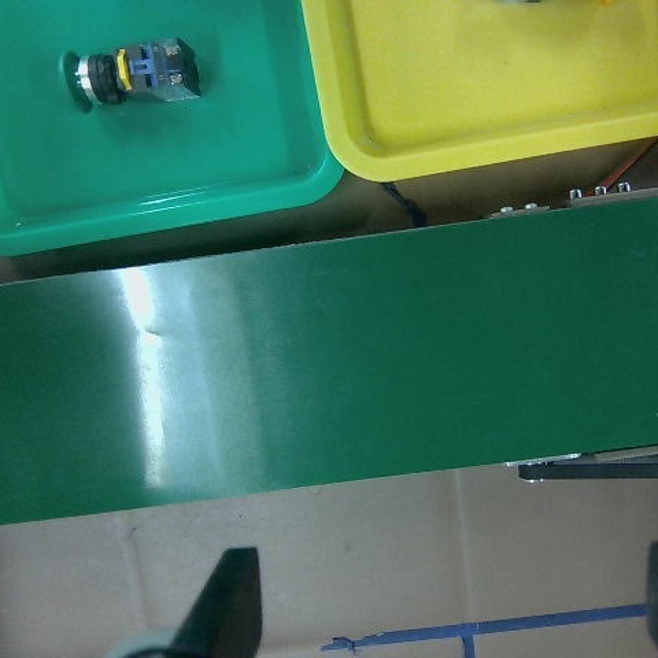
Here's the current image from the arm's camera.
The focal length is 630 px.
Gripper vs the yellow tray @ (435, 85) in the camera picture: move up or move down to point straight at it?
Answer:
up
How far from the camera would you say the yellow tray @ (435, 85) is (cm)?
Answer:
41.9 cm
